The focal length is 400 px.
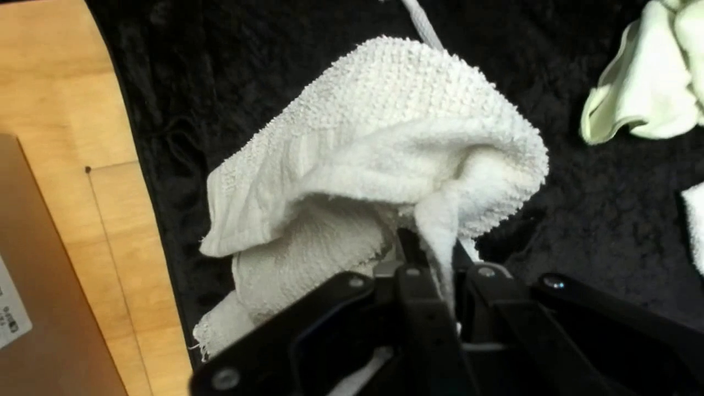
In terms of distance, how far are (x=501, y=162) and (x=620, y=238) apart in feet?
1.18

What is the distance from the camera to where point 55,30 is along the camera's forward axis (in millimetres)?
345

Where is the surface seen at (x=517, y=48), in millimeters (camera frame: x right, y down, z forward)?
(159, -149, 395)

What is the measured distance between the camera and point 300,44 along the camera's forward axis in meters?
0.37

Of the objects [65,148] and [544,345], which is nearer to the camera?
[544,345]

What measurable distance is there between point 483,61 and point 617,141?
166 millimetres

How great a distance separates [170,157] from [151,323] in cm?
15.2

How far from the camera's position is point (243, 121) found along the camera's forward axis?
36.5cm

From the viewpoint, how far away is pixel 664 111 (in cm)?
40.0

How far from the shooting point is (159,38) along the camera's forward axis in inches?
13.78

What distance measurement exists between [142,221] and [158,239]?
0.069ft

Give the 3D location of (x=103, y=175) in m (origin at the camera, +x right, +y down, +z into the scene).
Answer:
(-0.220, -0.022, 0.354)

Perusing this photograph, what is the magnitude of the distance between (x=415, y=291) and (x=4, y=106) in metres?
0.40

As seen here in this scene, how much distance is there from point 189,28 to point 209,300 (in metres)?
0.24

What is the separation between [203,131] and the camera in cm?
35.7

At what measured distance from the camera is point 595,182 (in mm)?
416

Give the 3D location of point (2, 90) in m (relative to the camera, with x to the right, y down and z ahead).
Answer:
(-0.298, -0.093, 0.342)

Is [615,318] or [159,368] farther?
[159,368]

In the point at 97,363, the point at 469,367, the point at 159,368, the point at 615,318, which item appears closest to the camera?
the point at 469,367

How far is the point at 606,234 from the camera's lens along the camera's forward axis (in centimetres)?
42.1

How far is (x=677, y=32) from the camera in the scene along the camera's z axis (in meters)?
0.38

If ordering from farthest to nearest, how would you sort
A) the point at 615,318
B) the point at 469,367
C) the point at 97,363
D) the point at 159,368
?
the point at 159,368 > the point at 97,363 > the point at 615,318 > the point at 469,367

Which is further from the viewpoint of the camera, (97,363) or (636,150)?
(636,150)
